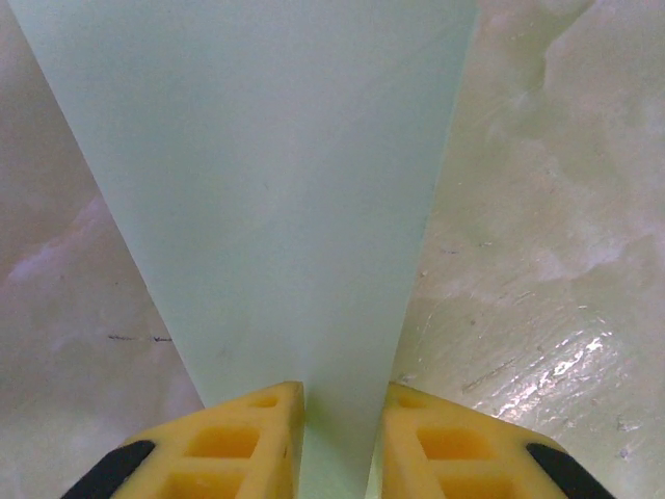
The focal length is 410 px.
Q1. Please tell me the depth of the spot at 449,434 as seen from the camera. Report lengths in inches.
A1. 2.8

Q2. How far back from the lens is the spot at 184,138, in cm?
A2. 11.0

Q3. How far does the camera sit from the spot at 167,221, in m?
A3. 0.108

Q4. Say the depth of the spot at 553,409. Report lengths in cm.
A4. 10.2

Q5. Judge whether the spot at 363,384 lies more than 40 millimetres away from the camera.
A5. Yes

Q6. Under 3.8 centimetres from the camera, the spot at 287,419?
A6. No

